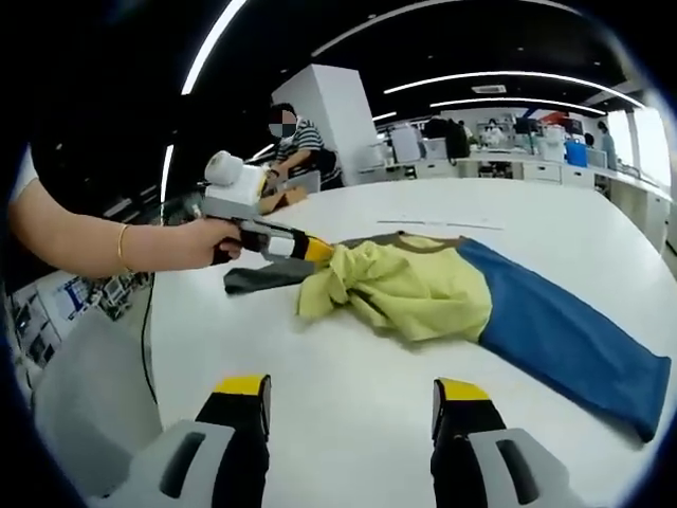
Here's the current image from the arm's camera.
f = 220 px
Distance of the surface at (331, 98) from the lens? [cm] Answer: About 233.2 cm.
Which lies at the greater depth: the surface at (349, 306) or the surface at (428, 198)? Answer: The surface at (428, 198).
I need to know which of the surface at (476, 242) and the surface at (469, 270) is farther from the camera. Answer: The surface at (476, 242).
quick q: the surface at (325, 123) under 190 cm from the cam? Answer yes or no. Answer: No.
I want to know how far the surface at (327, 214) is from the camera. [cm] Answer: About 75.5 cm.
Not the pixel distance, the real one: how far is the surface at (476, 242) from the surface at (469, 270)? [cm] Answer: About 10.3 cm.
